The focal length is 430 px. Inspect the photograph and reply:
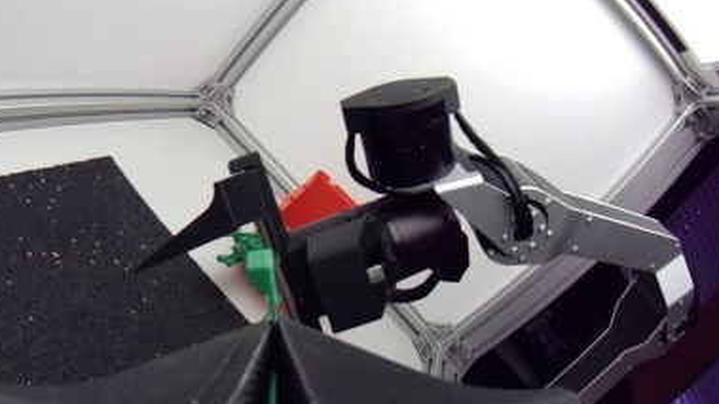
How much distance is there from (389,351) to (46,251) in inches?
23.03

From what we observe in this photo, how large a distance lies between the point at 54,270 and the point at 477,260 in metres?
0.718

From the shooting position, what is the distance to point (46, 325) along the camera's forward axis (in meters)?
0.280

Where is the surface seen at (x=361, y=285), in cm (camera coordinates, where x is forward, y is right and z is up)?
(20.6, 0.2, -4.0)

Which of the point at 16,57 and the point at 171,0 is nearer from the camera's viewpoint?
the point at 16,57

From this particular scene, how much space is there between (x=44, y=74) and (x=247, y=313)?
426 millimetres

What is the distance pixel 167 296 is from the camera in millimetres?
422

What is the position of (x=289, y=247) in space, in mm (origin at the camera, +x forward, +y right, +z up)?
(248, -41, -27)

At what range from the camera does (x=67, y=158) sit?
452mm

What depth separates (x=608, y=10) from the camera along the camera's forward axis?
66.8cm

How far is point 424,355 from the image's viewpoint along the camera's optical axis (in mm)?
813

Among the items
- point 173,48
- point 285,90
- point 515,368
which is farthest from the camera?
point 515,368

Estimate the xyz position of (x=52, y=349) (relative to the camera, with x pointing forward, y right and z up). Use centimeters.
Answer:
(27.0, -24.5, -12.3)

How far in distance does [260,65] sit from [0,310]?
69.8 centimetres

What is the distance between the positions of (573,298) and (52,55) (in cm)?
214.8

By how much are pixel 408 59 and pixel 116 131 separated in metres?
0.529

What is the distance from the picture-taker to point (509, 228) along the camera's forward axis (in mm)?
259

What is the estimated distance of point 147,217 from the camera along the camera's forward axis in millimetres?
483

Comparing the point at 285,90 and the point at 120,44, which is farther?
the point at 285,90

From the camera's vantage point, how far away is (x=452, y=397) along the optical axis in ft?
0.161

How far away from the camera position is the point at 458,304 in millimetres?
845

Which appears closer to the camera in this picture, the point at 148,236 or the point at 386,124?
the point at 386,124

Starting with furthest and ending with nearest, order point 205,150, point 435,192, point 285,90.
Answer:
point 285,90 > point 205,150 > point 435,192
